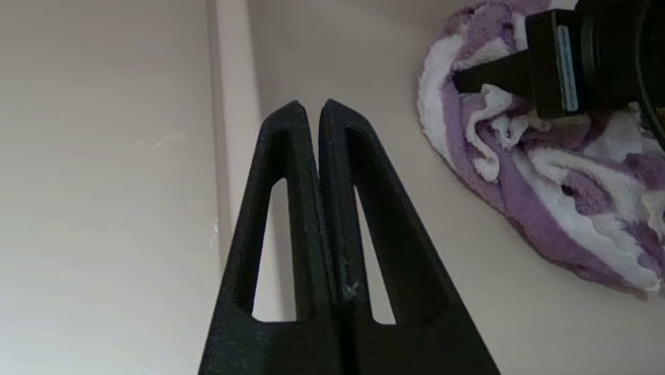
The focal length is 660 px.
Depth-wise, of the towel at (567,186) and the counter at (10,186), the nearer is the counter.
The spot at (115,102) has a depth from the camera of 13.8 in.
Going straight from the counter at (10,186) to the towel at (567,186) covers 11.4 in.
